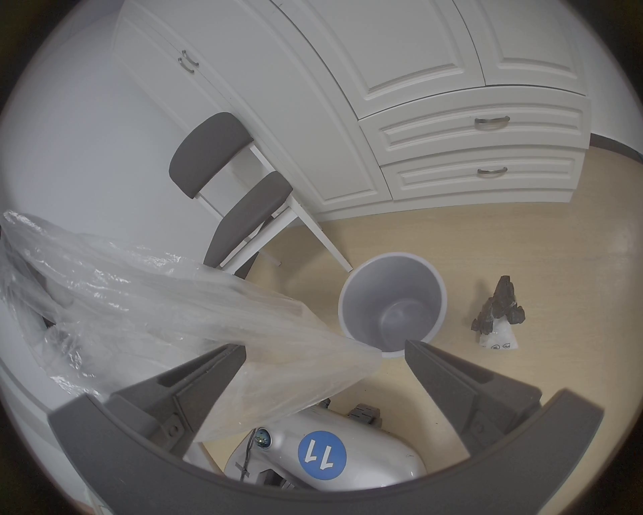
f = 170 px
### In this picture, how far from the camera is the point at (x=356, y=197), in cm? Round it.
77 cm

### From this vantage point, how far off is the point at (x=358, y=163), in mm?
611 mm

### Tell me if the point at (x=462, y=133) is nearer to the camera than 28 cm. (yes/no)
no

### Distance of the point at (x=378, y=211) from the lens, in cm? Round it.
80 cm

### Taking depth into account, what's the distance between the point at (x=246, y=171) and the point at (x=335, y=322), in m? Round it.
0.86 m

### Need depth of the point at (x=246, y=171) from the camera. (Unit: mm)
833 mm

